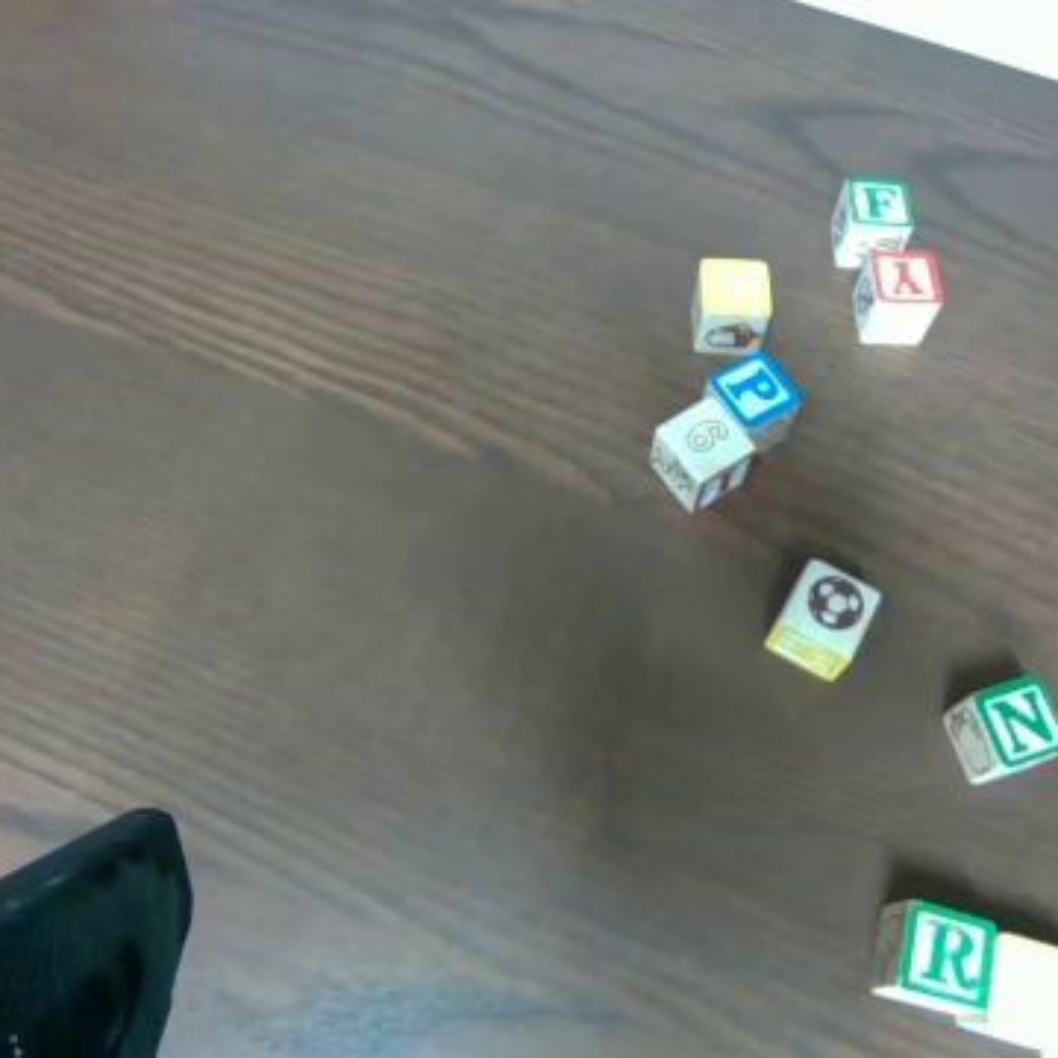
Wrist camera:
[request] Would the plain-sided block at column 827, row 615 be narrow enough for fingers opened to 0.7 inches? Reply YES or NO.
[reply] NO
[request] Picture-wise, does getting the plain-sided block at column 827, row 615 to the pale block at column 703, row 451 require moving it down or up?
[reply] Up
